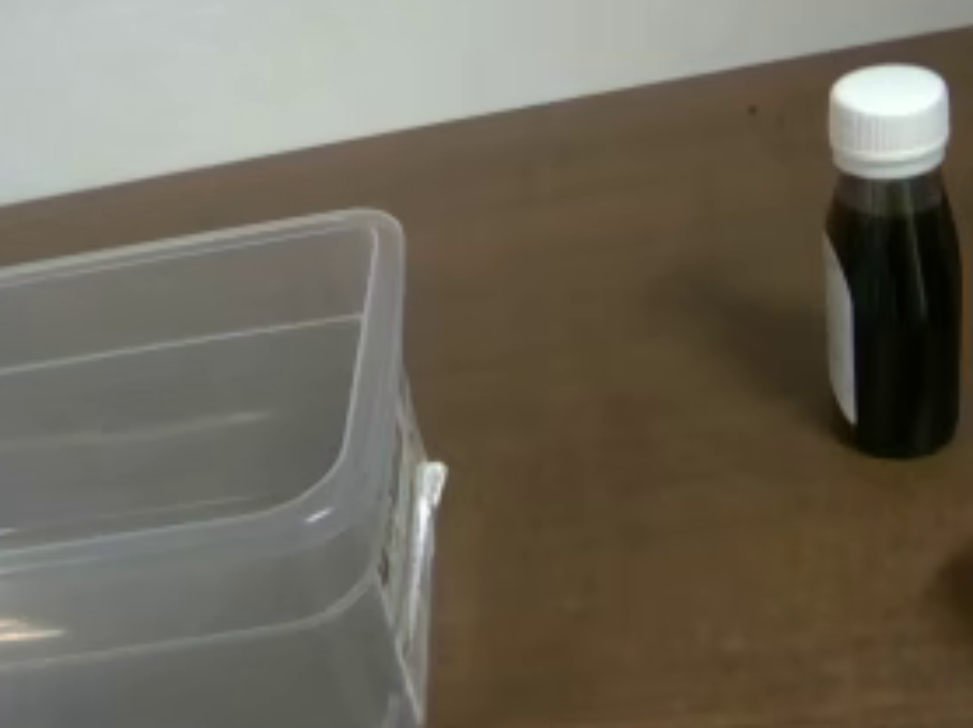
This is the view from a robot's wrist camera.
From the image, the width of the dark bottle is estimated at 4 cm.
